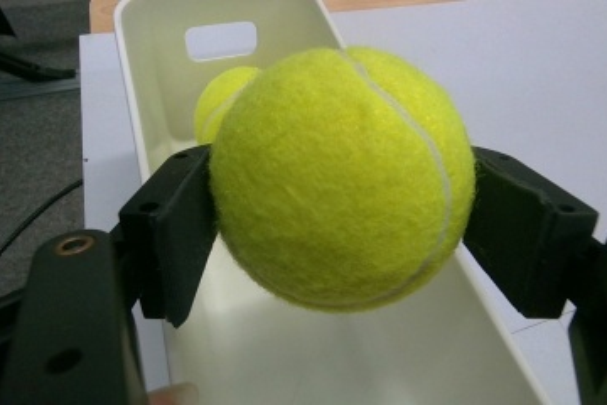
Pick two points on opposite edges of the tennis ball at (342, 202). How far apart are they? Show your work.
Actual size: about 5.2 cm
Edges: (342, 51), (342, 311)
Size in pixels = 311 - 51 = 260 px
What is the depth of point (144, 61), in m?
0.191
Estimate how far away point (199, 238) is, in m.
0.088
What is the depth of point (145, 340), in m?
0.191
